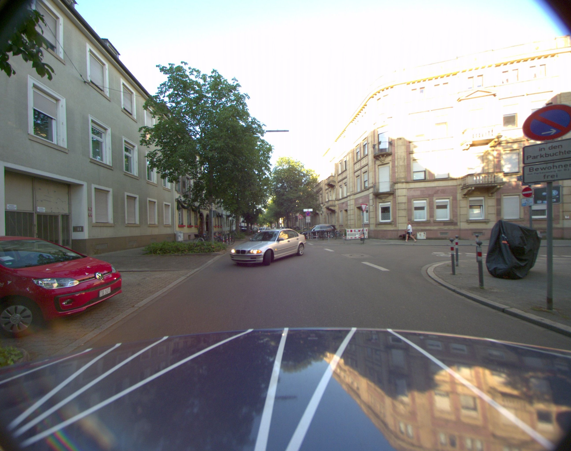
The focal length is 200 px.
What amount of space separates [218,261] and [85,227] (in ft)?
23.2

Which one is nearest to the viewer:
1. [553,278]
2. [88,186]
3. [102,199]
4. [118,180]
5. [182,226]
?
[553,278]

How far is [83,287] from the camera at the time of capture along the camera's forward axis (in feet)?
11.5

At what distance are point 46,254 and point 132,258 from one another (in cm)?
761

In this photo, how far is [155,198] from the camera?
55.5 ft

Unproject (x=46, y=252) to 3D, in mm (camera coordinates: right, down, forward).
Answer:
(-4844, 496, 4037)

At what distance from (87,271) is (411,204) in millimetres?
20401

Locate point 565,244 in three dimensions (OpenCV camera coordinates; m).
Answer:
(18.68, 1.13, 13.41)

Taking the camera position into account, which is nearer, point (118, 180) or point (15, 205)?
point (15, 205)

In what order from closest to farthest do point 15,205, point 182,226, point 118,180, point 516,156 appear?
1. point 15,205
2. point 118,180
3. point 516,156
4. point 182,226

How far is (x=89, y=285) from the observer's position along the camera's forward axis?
3613 millimetres

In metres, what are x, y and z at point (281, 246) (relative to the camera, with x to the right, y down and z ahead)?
(-0.21, 0.82, 8.64)

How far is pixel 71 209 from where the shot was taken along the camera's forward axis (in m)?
10.1

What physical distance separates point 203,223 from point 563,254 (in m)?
33.5

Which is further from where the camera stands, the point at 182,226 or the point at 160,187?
the point at 182,226

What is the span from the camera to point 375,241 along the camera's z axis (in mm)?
17870

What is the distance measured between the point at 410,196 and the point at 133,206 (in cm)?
2217

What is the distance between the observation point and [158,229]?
56.6 feet

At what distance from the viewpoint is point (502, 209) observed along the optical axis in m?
15.8

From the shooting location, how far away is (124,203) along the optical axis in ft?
43.2

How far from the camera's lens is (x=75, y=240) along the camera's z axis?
10209 mm

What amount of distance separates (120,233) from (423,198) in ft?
75.8

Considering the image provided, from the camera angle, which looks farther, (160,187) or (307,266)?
(160,187)
